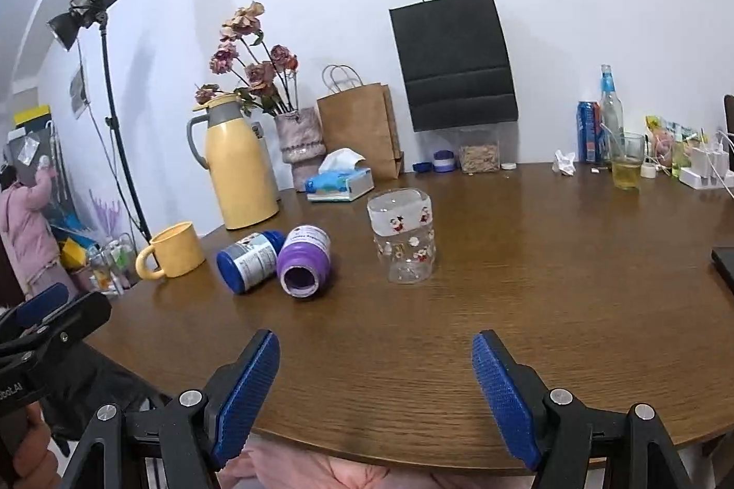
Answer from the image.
### Along the viewing direction, how far away is the brown paper bag at (358, 116)? Tell me briefly.
Its depth is about 81.0cm.

### Before I do anything, I need to know how wide the purple jar at (303, 263) is. Tell me briefly.
I'd put it at 6.0cm.

### Tell me the distance from the camera to the yellow thermos jug at (234, 160). Tell me briefly.
It's roughly 63.5cm from the lens.

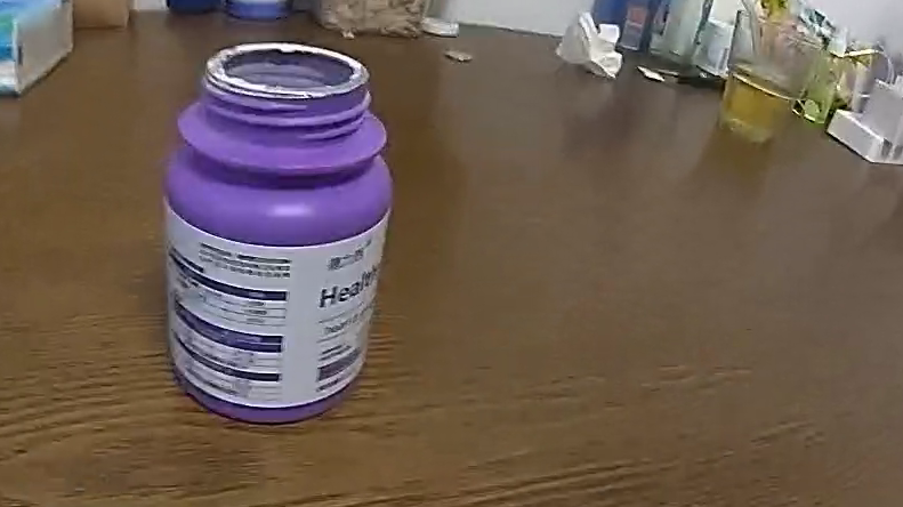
### Along the viewing direction, how far away is the purple jar at (275, 180)? Tell me briefly.
Its depth is about 16.4cm.

### Tell me the distance from the camera to the cup at (757, 113). Tell me briefly.
It's roughly 52.7cm from the lens.

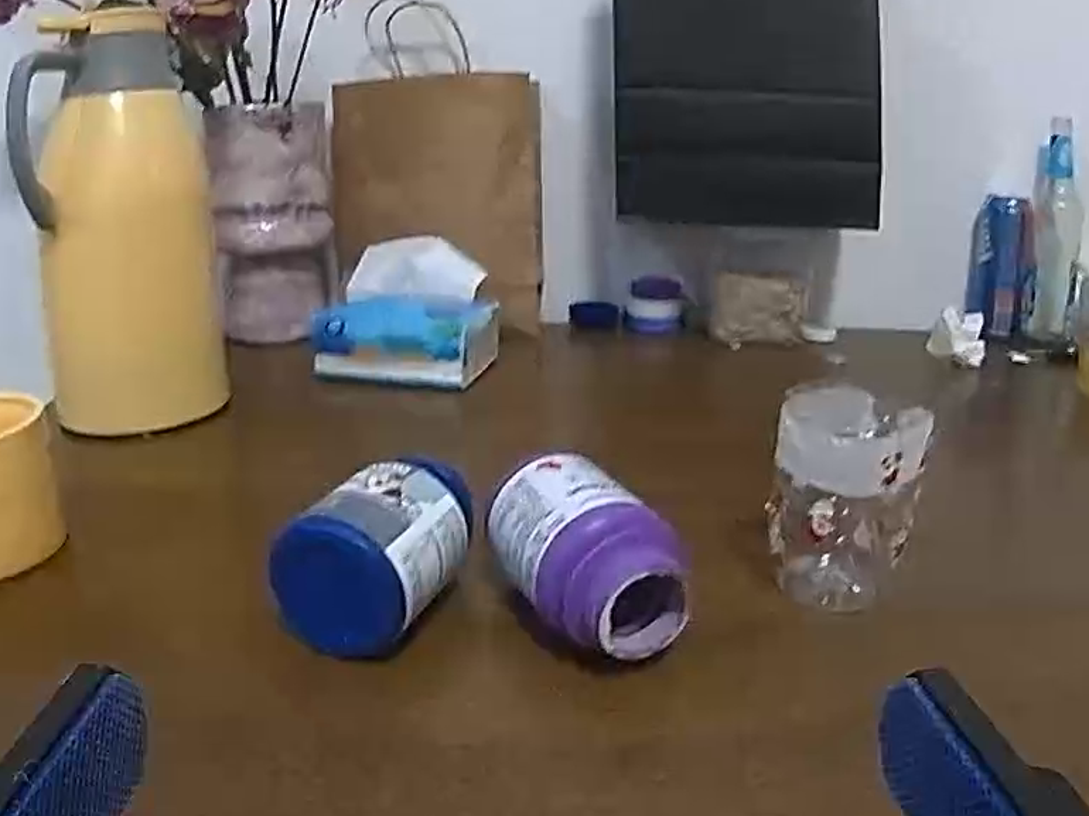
### Along the viewing direction, how far away is the brown bag at (433, 154)? Tell me briefly.
Its depth is about 82.8cm.

### Tell me the distance from the camera to the purple bottle at (598, 563). Tell me briefly.
It's roughly 32.5cm from the lens.

